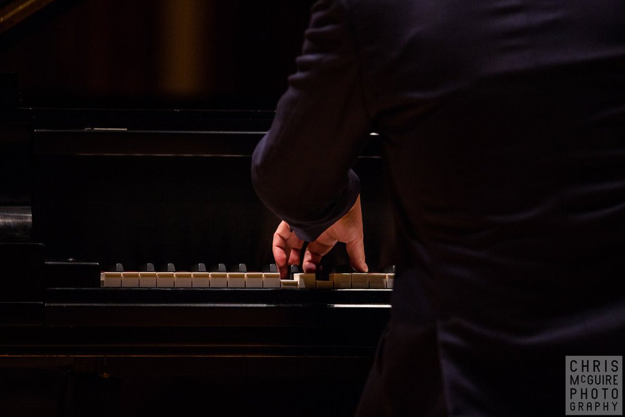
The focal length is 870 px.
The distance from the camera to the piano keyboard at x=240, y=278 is 1.155 meters.
